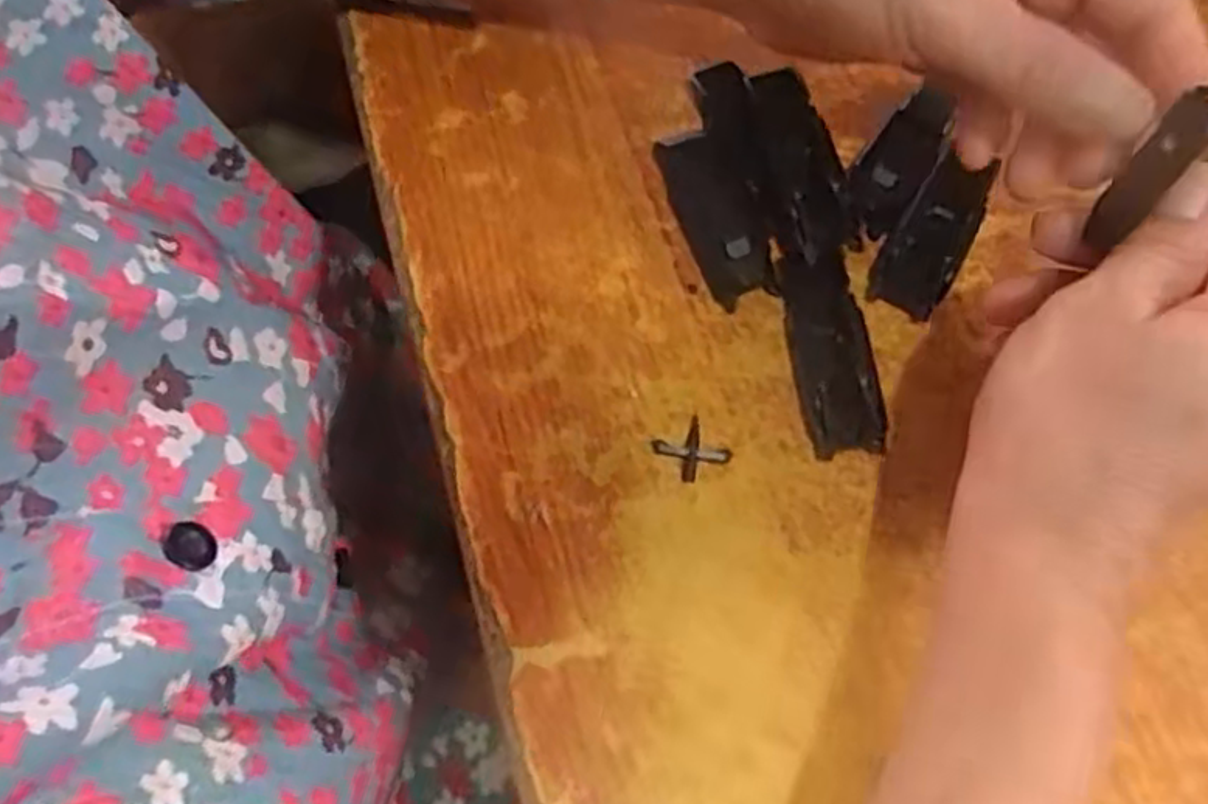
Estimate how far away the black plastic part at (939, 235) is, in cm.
32.7
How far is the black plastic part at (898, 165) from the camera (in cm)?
33.6
